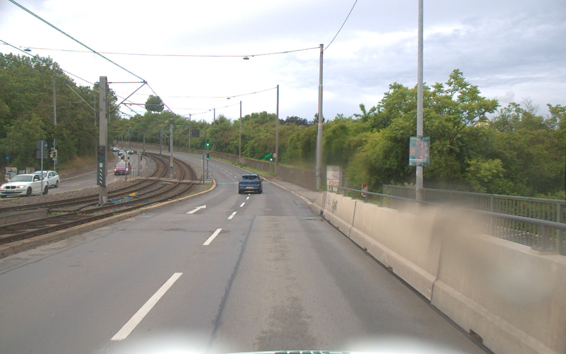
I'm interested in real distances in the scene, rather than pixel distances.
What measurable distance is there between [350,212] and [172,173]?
167 feet

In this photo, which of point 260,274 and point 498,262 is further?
point 260,274

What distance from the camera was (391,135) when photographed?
76.1 feet

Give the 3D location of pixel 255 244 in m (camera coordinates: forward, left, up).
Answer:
(10.31, 0.71, -1.46)

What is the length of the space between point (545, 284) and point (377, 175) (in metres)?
20.8

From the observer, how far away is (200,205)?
22.2m

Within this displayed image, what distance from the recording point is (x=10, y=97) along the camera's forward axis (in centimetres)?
7111

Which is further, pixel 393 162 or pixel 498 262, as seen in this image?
pixel 393 162

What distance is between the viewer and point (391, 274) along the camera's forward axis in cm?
745

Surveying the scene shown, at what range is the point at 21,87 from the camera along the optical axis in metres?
68.0

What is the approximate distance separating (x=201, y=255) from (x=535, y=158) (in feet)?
79.0

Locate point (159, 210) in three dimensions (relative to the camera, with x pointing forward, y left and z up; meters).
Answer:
(19.19, 5.15, -1.39)

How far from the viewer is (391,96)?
74.3 feet

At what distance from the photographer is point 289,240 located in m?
11.2

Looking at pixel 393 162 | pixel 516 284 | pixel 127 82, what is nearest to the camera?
pixel 516 284

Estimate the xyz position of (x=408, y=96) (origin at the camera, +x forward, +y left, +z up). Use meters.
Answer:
(22.54, -5.70, 3.51)

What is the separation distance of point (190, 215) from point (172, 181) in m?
36.8

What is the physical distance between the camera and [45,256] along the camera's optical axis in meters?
8.76

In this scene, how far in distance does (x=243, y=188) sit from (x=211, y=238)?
2464cm

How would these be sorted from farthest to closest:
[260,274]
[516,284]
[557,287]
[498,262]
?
[260,274]
[498,262]
[516,284]
[557,287]

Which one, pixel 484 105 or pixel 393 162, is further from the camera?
pixel 393 162

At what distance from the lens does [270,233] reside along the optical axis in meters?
12.5

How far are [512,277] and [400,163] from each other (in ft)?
67.0
